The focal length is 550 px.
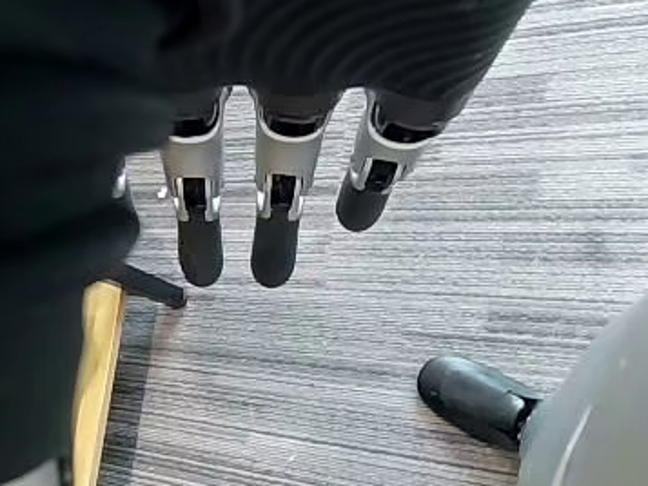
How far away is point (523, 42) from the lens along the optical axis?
2.117 ft

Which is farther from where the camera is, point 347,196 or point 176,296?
point 176,296

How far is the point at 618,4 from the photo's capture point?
630 millimetres

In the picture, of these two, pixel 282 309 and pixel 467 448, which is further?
pixel 282 309

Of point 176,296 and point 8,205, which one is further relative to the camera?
point 176,296

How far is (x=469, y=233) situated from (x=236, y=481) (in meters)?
0.374

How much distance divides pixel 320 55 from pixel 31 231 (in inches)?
1.68

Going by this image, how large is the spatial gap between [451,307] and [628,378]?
1.415ft

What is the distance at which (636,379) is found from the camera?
0.526ft

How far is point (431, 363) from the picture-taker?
0.572 meters

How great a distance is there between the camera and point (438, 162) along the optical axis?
0.635 m

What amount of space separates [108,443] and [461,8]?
708mm

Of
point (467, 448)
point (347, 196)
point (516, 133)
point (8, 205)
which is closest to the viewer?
point (8, 205)

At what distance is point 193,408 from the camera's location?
63.5 cm

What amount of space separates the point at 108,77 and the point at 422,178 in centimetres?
60.4

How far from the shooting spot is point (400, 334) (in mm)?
596

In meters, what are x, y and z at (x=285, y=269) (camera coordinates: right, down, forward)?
(-0.012, 0.008, 0.168)

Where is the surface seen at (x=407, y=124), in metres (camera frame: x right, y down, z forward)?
(0.015, -0.022, 0.112)

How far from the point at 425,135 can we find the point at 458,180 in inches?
20.41

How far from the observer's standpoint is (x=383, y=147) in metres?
0.131

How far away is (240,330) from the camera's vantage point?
64.5cm

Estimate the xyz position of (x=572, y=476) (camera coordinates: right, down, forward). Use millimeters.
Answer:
(74, 71, 172)

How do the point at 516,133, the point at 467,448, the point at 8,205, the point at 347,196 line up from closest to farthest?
the point at 8,205 < the point at 347,196 < the point at 467,448 < the point at 516,133
